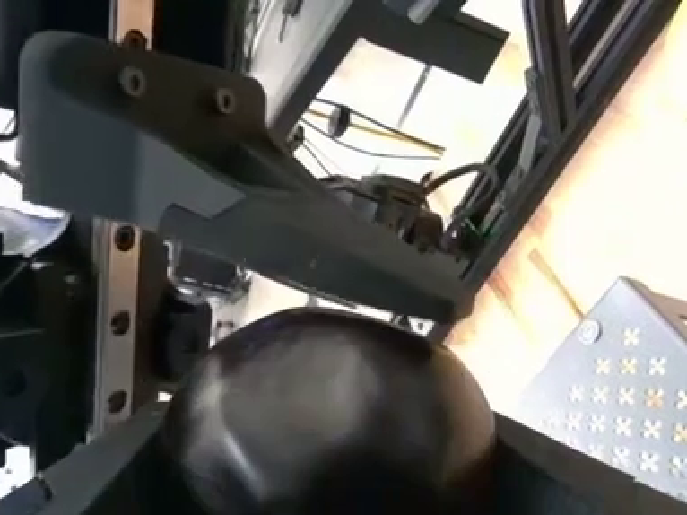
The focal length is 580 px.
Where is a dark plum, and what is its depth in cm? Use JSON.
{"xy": [334, 469], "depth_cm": 7.9}
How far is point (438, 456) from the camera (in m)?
0.08
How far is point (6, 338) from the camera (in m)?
0.13
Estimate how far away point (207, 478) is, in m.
0.08
